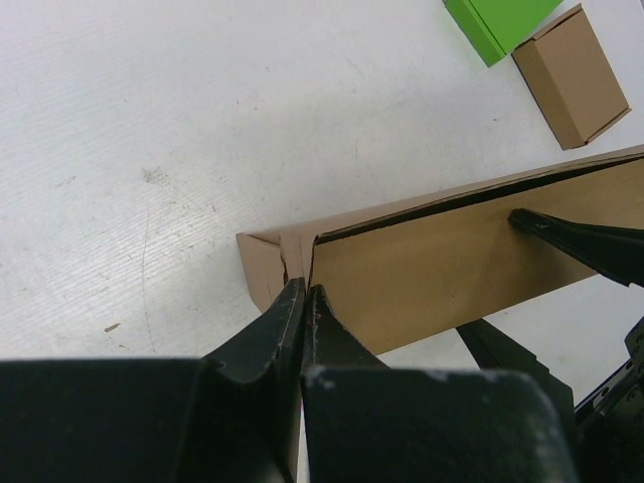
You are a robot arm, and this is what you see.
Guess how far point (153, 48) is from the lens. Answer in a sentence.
Looking through the camera, point (153, 48) is about 33cm away.

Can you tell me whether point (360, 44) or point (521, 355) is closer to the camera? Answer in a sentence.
Comparing how far point (360, 44) and point (521, 355) are from the camera, the nearer is point (521, 355).

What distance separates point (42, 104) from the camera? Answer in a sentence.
Measured from the camera, point (42, 104) is 31cm away.

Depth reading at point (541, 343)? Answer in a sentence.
The image puts point (541, 343) at a depth of 44cm.

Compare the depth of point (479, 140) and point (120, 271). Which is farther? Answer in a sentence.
Looking at point (479, 140) and point (120, 271), the one further back is point (479, 140).

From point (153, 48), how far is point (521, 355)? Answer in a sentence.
The distance of point (153, 48) from point (521, 355) is about 36cm.

